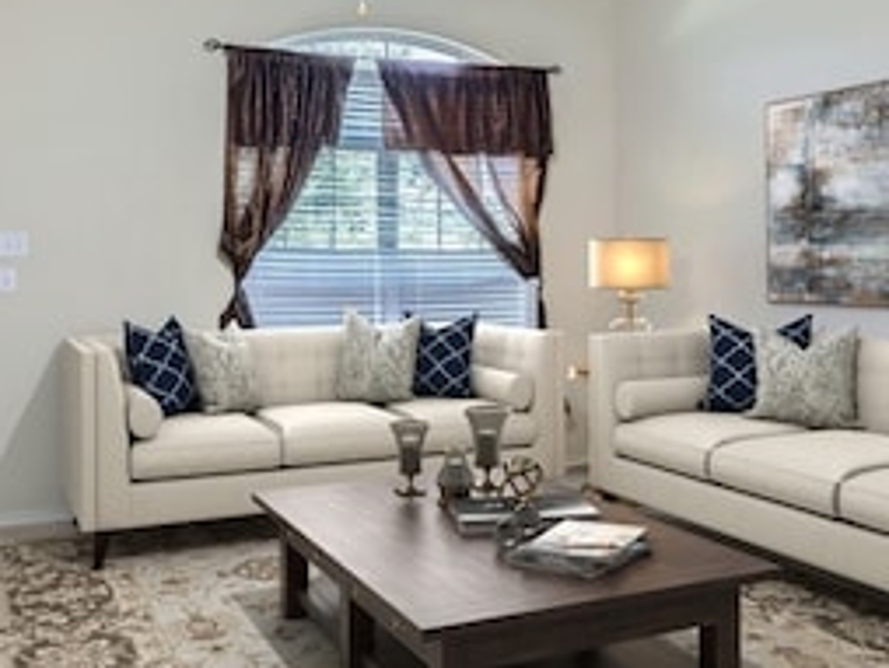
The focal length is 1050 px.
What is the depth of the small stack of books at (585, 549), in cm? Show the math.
Edges: (504, 550), (648, 550)
True span ~ 37.6 cm
Apparent span = 648 - 504 = 144 px
Distance from the camera = focal length * true span / apparent span = 1050 * 37.6 / 144 = 274.2 cm
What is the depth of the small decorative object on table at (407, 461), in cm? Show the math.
Edges: (409, 415), (413, 497)
True span ~ 26.8 cm
Apparent span = sqrt((413 - 409)**2 + (497 - 415)**2) = 82 px
Distance from the camera = focal length * true span / apparent span = 1050 * 26.8 / 82 = 343.2 cm
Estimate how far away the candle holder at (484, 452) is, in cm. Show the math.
Edges: (486, 401), (486, 493)
True span ~ 28.9 cm
Apparent span = 493 - 401 = 92 px
Distance from the camera = focal length * true span / apparent span = 1050 * 28.9 / 92 = 329.8 cm
